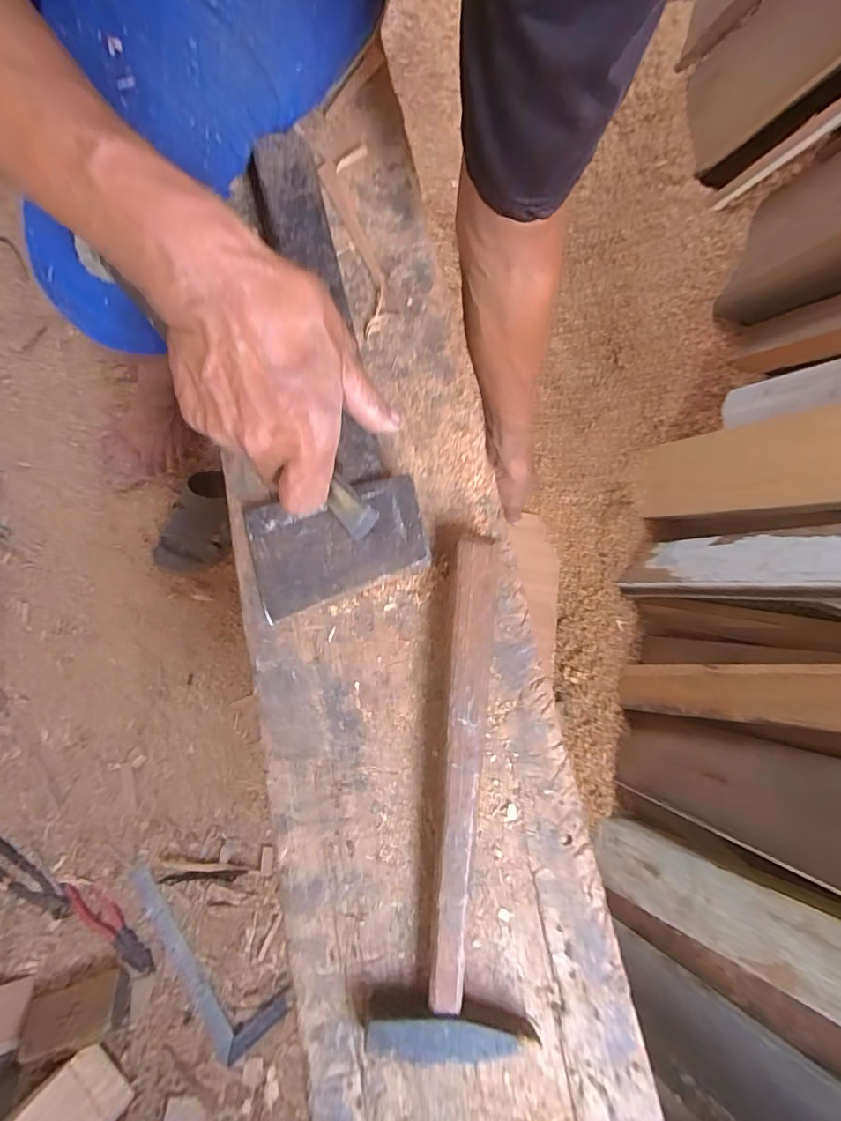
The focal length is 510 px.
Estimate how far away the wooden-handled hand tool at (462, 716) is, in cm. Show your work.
Edges: (462, 534), (462, 1064)
Actual size across the line of sight ~ 30.7 cm
Size in the image = 1064 - 534 = 530 px
Depth = focal length * actual size / size in the image = 510 * 30.7 / 530 = 29.5 cm
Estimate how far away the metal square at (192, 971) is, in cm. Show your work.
Edges: (139, 864), (237, 1062)
Actual size across the line of sight ~ 33.5 cm
Size in the image = sqrt((237 - 139)**2 + (1062 - 864)**2) = 221 px
Depth = focal length * actual size / size in the image = 510 * 33.5 / 221 = 77.3 cm
